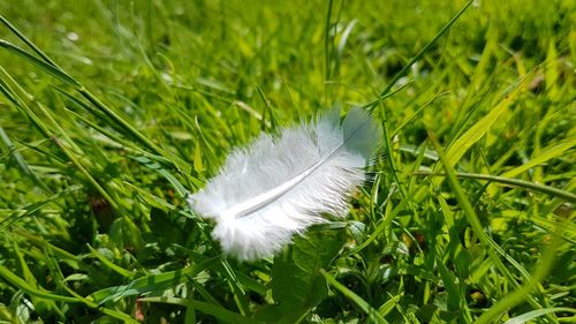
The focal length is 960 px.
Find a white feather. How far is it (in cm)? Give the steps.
Position in the image: (287, 182)
Edges: (213, 231), (377, 127)
Size in the image = √((377 − 213)² + (231 − 127)²) = 194 px
True size ≈ 5.4 cm
Depth = focal length × true size / size in the image = 960 × 5.4 / 194 = 26.7 cm
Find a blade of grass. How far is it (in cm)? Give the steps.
Position in the image: (475, 219)
Edges: (429, 132), (537, 307)
Size in the image = √((537 − 429)² + (307 − 132)²) = 206 px
True size ≈ 5.1 cm
Depth = focal length × true size / size in the image = 960 × 5.1 / 206 = 23.8 cm
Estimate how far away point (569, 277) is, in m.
0.290
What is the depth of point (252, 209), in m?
0.247
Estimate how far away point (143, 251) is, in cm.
30.9
